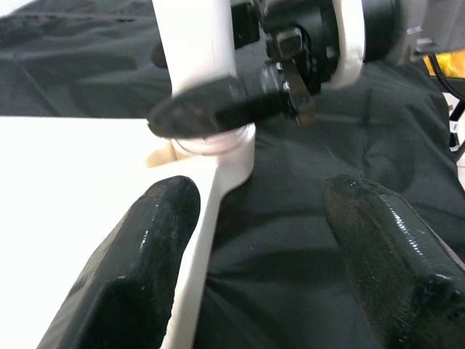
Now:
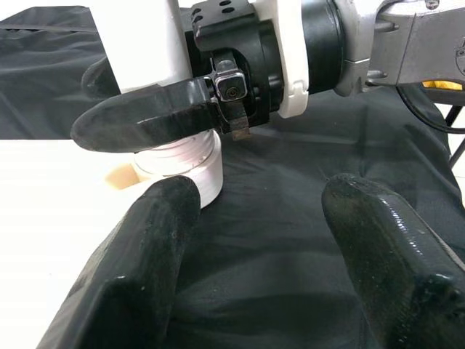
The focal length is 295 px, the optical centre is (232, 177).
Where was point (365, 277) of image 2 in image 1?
on the gripper
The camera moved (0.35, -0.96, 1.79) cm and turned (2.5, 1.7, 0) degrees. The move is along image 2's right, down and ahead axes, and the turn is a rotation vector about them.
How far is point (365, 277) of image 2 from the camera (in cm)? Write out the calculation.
Match in image 1: it moves with the camera, so can't triangulate
Estimated depth ≈ 7.2 cm
